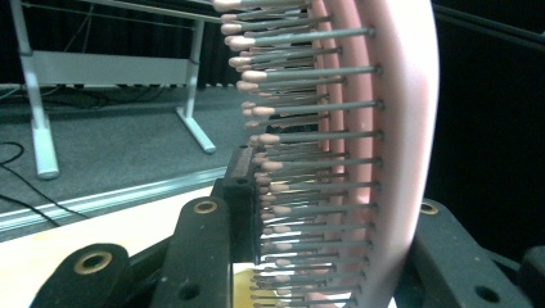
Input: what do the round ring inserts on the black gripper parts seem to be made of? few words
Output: brass-coloured metal
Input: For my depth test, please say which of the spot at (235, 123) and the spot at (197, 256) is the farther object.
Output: The spot at (235, 123)
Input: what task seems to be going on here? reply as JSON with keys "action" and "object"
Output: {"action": "gripping or handling", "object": "pink hairbrush"}
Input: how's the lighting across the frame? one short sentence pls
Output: The work surface at lower left is bright and washed out, while the background on the right is nearly black.
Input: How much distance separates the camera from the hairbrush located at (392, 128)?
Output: About 0.06 m
